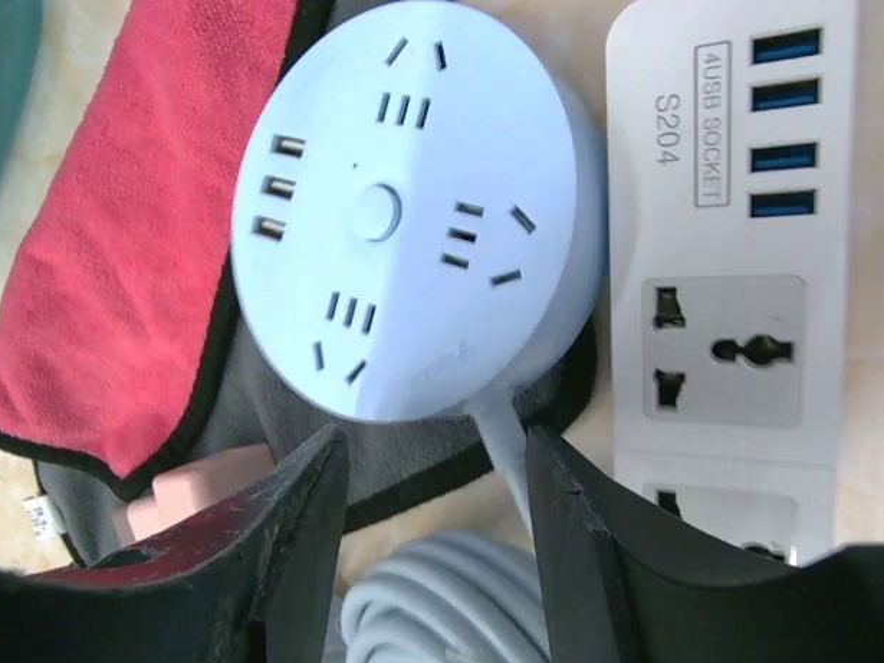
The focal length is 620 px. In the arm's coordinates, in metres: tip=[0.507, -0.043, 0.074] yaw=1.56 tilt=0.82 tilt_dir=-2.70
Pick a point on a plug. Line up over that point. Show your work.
Plug: at (729, 71)
Going straight down, the gripper lands at: (466, 420)
Offset right in the picture ≈ 0.058 m
Offset up in the picture ≈ 0.082 m
Picture right, in the arm's axes = (cos(yaw), sin(yaw)) = (cos(1.56), sin(1.56)) = (0.011, 1.000)
Picture up, in the arm's axes = (-sin(yaw), cos(yaw)) = (-1.000, 0.011)
Move = offset right × picture right + offset up × picture up = 0.058 × (0.011, 1.000) + 0.082 × (-1.000, 0.011) = (-0.081, 0.059) m
New position = tip + move = (0.507, -0.043) + (-0.081, 0.059) = (0.426, 0.016) m
Distance to move = √((-0.081)² + 0.059²) = 0.100 m
Lined up already (within 0.02 m)? 0.100 ≥ 0.02, so no
